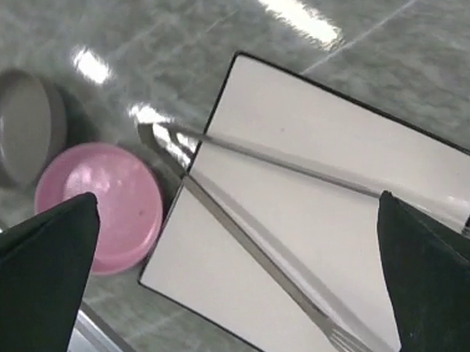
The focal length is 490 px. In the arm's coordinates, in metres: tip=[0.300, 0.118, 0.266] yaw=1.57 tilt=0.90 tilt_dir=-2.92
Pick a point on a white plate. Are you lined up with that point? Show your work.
White plate: pixel (342, 142)
Spot straight below the gripper: (331, 167)
Offset right in the image ≈ 0.009 m
Offset up in the image ≈ 0.020 m
Image right, in the arm's axes = (cos(yaw), sin(yaw)) = (cos(1.57), sin(1.57)) = (0.001, 1.000)
Image up, in the arm's axes = (-sin(yaw), cos(yaw)) = (-1.000, 0.001)
Move = offset right * image right + offset up * image up = 0.009 * (0.001, 1.000) + 0.020 * (-1.000, 0.001) = (-0.020, 0.009) m
New position = tip + move = (0.300, 0.118) + (-0.020, 0.009) = (0.280, 0.127) m
Length of the move = sqrt((-0.020)^2 + 0.009^2) = 0.022 m
Lined up (within 0.02 m)? 0.022 >= 0.02, so no
